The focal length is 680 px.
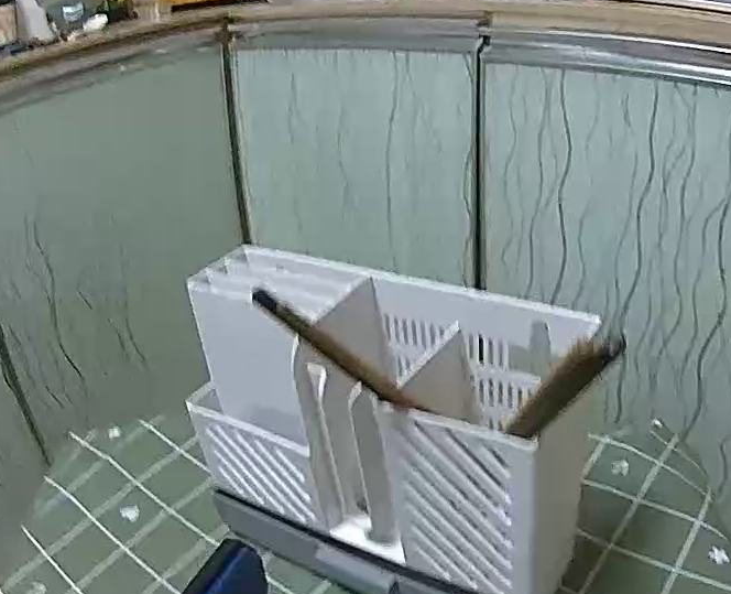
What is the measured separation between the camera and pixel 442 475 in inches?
12.61

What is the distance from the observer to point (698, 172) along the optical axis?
57.8 centimetres

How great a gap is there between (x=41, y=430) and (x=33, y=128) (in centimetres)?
41.2

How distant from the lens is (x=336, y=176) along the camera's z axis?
0.917m

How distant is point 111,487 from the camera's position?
1.699ft

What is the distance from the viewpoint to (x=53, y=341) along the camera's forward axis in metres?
0.887

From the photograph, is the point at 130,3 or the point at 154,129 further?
the point at 130,3

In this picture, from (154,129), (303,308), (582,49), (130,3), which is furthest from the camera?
(130,3)

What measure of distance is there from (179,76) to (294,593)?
2.516ft

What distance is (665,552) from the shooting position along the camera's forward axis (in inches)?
15.81

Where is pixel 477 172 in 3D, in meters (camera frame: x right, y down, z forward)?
(0.124, -0.143, 0.758)

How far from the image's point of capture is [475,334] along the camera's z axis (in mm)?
372

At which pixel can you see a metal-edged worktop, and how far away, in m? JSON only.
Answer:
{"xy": [718, 83], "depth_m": 0.533}

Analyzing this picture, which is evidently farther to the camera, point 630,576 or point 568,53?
point 568,53

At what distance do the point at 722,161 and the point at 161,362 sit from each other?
2.784 ft

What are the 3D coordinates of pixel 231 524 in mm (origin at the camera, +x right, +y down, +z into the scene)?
(-100, 155, 455)

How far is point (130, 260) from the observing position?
0.961 meters

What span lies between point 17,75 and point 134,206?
0.891 ft
